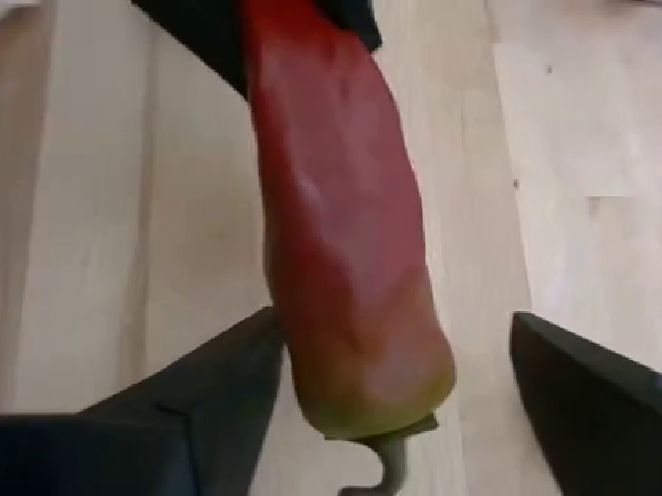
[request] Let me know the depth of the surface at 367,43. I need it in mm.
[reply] 99 millimetres
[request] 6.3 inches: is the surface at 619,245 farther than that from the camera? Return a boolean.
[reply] True
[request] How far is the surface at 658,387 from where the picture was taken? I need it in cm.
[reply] 6.6 centimetres
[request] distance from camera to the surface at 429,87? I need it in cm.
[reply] 24.9 centimetres
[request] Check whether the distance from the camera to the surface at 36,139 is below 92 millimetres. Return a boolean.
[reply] False
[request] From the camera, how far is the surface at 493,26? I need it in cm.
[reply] 26.8 centimetres
